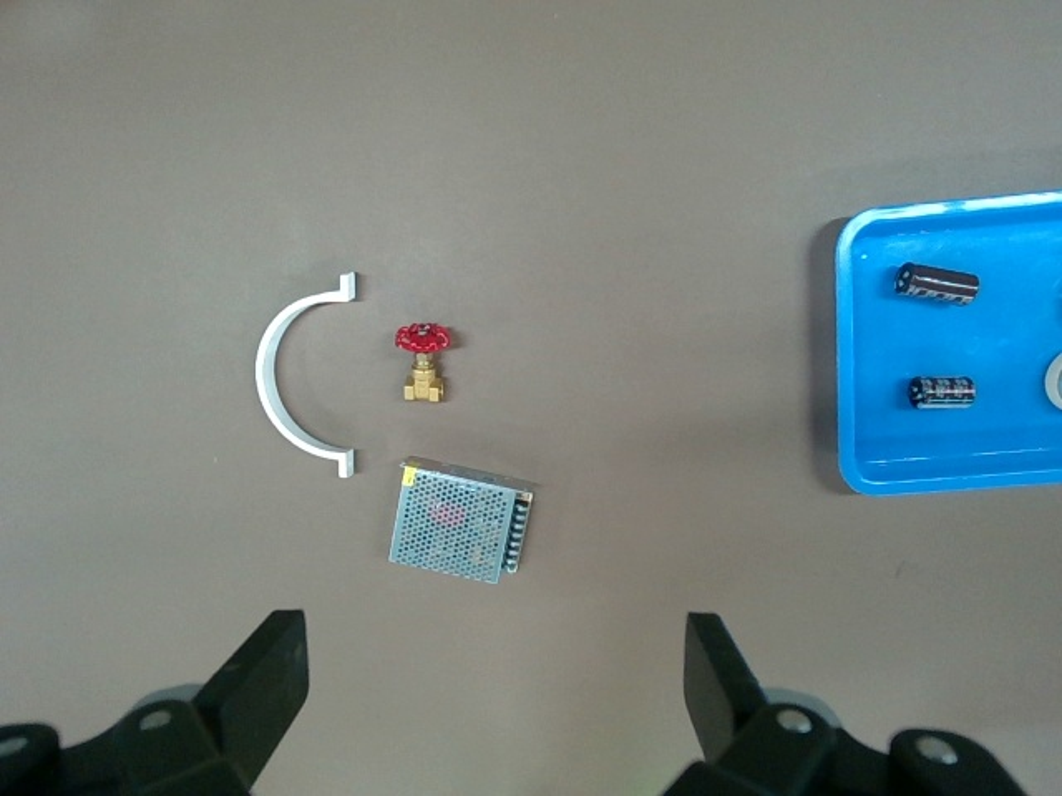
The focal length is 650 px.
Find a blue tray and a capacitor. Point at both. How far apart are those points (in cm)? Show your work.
Blue tray: pixel (1001, 340), depth ≈ 60.5 cm
Capacitor: pixel (916, 281), depth ≈ 57.1 cm
Difference across the image ≈ 11.2 cm
Depth difference = 60.5 − 57.1 = 3.4 cm
Total distance = √(difference across the image² + depth difference²) = √(11.2² + 3.4²) = 11.7 cm
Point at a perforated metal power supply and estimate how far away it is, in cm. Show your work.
Location: (462, 518)
Opposite edges: (399, 508), (524, 535)
Size in the image = √((524 − 399)² + (535 − 508)²) = 128 px
Real size ≈ 12.5 cm
Depth = focal length × real size / size in the image = 650 × 12.5 / 128 = 63.5 cm
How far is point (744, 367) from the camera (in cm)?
62.2
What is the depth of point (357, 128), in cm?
60.5
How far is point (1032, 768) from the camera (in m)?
0.676
